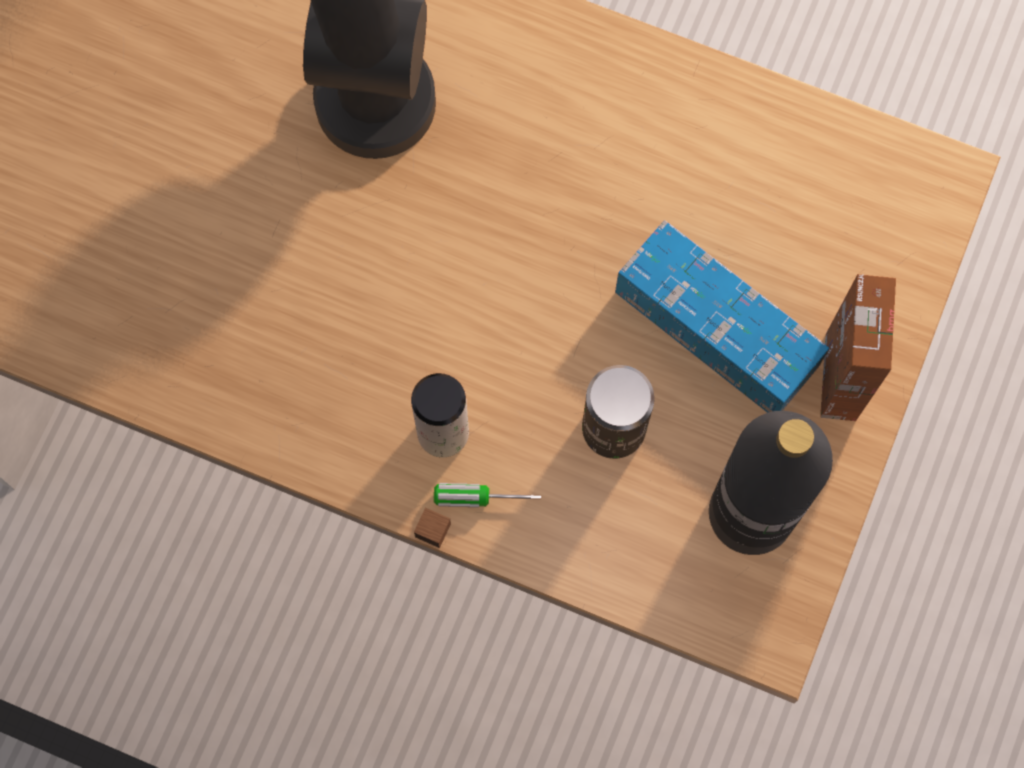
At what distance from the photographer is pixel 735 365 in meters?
1.898

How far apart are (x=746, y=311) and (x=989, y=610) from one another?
1103mm

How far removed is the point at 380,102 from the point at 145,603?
3.744 ft

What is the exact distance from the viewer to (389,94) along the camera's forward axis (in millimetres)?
1898

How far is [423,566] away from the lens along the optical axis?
2.836 m

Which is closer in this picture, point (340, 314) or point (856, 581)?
point (340, 314)

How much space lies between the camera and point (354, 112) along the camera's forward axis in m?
1.984

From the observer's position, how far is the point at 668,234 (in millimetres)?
1934

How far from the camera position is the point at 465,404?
1.816 meters

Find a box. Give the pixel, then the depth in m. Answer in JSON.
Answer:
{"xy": [858, 347], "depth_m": 1.771}

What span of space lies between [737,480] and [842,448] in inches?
10.64

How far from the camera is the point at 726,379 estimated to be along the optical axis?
195.4 cm

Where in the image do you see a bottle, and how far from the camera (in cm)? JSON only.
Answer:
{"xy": [769, 482], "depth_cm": 166.8}

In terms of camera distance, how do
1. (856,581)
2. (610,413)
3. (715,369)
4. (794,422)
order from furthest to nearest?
1. (856,581)
2. (715,369)
3. (610,413)
4. (794,422)

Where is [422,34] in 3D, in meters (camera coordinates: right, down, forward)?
(-0.090, -0.353, 1.912)

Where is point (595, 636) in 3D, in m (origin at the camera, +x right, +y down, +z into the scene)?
(0.124, 0.374, 2.807)

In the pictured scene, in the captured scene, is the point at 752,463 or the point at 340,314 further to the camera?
the point at 340,314

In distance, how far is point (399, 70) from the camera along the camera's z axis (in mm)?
1860

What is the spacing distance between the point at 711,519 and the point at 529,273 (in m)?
0.323
